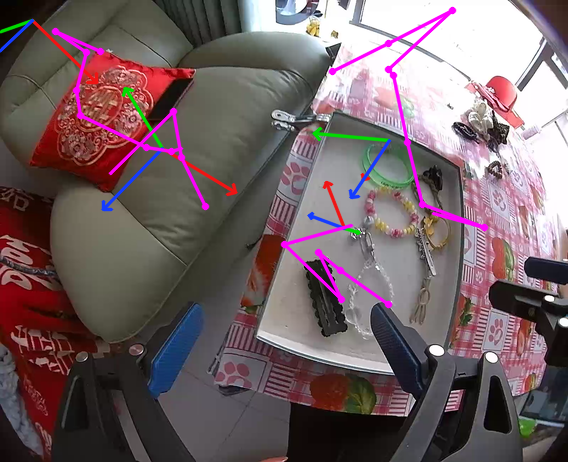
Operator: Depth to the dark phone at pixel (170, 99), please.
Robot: 16.5 in
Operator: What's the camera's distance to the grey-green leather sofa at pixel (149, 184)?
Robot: 14.8 in
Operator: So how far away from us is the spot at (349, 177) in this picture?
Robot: 10.3 in
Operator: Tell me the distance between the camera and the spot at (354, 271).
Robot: 9.0 in
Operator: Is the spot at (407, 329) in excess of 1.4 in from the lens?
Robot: yes
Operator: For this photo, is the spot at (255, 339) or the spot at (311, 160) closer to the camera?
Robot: the spot at (255, 339)
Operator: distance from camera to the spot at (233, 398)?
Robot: 25.7 in
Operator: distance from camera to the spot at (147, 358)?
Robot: 2.5 in
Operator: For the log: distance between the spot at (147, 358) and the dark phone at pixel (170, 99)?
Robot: 23.5 in
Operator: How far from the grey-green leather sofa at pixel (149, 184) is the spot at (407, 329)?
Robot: 18.6 in
